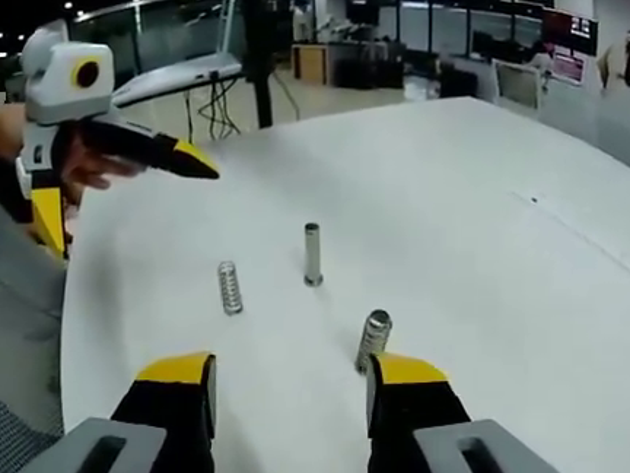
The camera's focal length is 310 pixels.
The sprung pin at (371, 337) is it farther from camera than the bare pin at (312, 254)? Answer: no
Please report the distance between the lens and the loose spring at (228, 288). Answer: Close to 25.1 centimeters.
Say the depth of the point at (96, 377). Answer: 17.4 centimeters or so.
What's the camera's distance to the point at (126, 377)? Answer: Roughly 17.9 centimeters from the viewpoint.
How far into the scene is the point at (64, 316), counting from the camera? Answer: It's 21.7 centimeters away.
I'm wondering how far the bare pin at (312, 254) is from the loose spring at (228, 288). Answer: About 7.7 centimeters, straight-line.
